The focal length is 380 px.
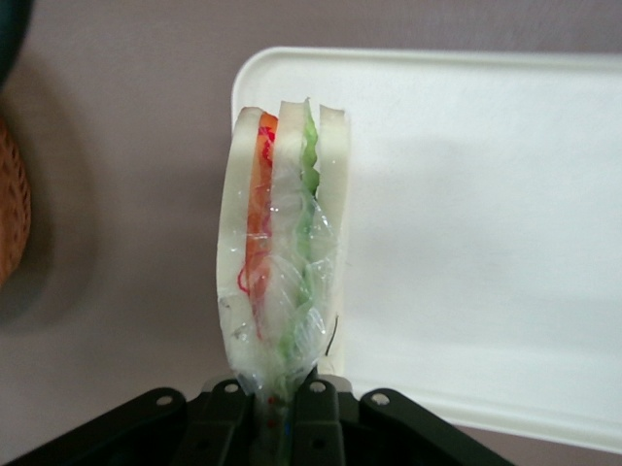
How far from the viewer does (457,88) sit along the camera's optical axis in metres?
0.230

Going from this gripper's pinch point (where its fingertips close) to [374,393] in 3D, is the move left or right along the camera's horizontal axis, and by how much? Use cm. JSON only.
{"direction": "right", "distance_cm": 3.0}

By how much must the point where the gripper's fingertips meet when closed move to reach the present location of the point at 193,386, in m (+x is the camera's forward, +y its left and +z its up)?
(0.186, 0.099, -0.086)

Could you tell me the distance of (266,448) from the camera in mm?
112

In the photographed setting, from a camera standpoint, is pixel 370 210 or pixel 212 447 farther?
pixel 370 210

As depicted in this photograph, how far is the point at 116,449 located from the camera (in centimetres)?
9.2

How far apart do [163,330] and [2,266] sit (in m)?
0.129

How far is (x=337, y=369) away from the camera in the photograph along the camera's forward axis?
29.9cm

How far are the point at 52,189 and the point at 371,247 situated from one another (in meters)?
0.265

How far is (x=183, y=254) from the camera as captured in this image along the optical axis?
0.307m

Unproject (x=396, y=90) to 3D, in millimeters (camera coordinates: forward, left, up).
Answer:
(237, -52, 93)

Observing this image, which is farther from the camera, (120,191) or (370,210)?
(120,191)

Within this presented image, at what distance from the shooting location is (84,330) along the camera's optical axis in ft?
1.160

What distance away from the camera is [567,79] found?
0.715 feet

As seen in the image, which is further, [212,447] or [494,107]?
[494,107]

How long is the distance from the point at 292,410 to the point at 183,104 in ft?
0.758

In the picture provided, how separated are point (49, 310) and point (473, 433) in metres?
0.394

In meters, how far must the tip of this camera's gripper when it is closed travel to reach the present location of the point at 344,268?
0.125

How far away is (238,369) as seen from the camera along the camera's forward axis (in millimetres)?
118

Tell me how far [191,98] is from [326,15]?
10.7 centimetres

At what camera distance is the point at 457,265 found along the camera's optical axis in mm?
264

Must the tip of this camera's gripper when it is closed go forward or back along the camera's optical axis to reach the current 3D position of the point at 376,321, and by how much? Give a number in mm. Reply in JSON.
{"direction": "forward", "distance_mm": 125}

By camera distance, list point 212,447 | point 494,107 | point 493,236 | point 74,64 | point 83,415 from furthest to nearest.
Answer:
point 83,415, point 74,64, point 493,236, point 494,107, point 212,447

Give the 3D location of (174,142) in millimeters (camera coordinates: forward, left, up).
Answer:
(279, 103, 71)

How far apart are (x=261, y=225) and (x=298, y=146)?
0.036 metres

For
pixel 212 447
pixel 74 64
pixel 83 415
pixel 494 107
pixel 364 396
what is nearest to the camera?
pixel 212 447

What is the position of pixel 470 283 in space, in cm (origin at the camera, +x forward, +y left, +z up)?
(26.6, -11.1, -3.3)
